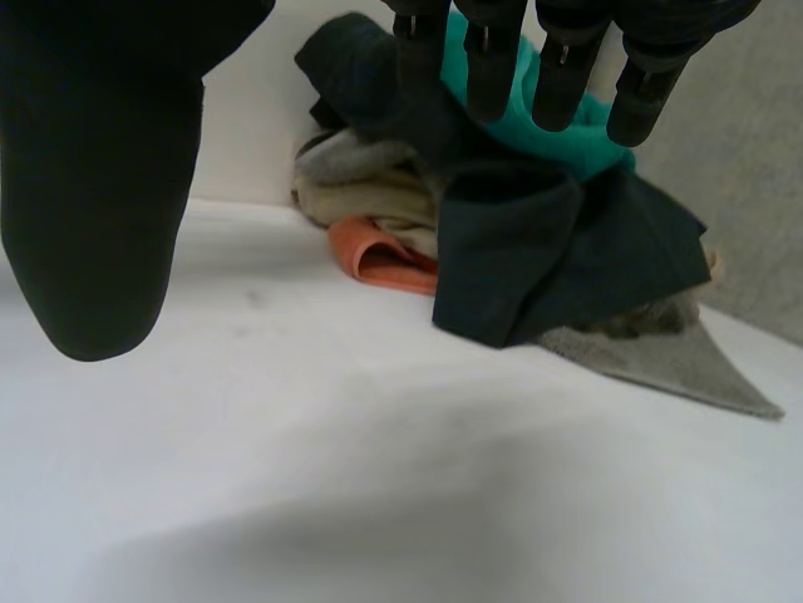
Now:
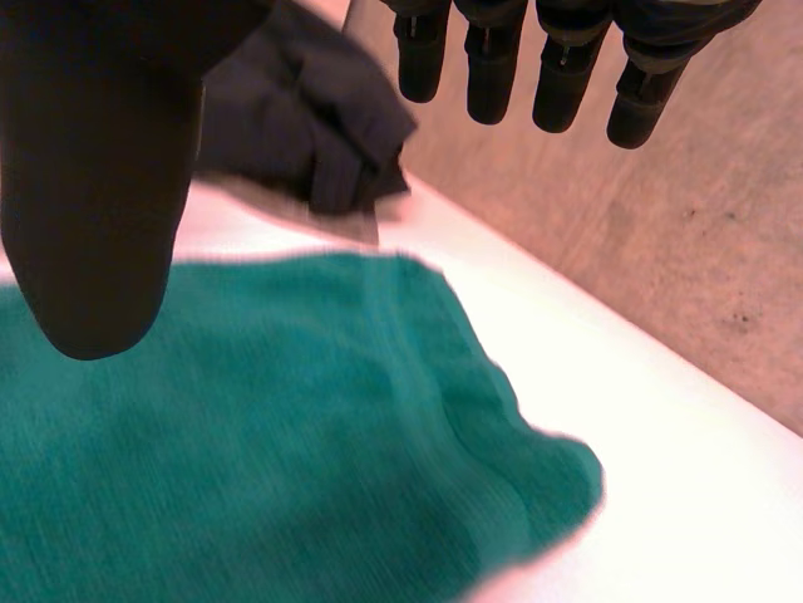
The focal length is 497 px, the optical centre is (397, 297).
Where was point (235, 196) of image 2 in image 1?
[554, 348]
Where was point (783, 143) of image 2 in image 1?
out of view
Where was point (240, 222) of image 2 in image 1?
[587, 393]
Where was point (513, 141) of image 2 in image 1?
out of view
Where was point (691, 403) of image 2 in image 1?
out of view
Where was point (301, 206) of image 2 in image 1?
[645, 358]
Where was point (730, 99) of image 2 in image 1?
out of view
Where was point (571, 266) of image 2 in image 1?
out of view
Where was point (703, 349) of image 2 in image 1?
out of view
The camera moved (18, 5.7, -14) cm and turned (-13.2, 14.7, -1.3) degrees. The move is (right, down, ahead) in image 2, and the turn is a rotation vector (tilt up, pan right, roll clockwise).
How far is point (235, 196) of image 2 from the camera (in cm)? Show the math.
Match in image 1: (554, 348)
Lens distortion: small
With the camera's turn undone = (554, 348) rotated by (13.2, -14.7, 1.3) degrees = (421, 235)
Shift in x = 421 - 235 = 186 px
Pixels from centre = 421 - 397 = 24 px
Depth = (focal length × move right - pixels from centre × move ahead) / shift = (497 × 18 - 24 × (-14)) / 186 = (8946 - (-336)) / 186 = 9282 / 186 = 49.9 cm
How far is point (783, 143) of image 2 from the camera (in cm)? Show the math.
Match in image 1: out of view, so can't triangulate
Depth ≈ 51.2 cm
